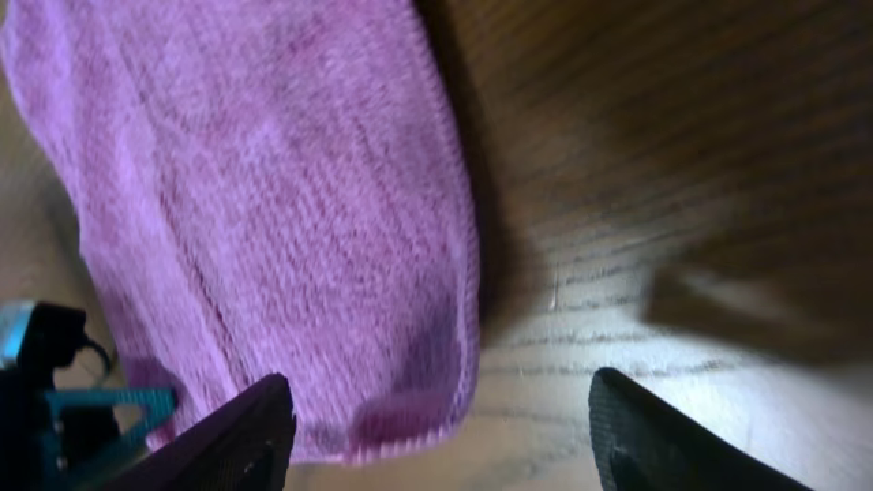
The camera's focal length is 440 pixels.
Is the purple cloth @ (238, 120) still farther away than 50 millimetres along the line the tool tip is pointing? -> yes
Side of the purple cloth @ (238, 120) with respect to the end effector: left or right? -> left
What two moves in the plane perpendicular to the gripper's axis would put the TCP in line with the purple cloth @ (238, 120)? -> left: 78 millimetres and up: 43 millimetres
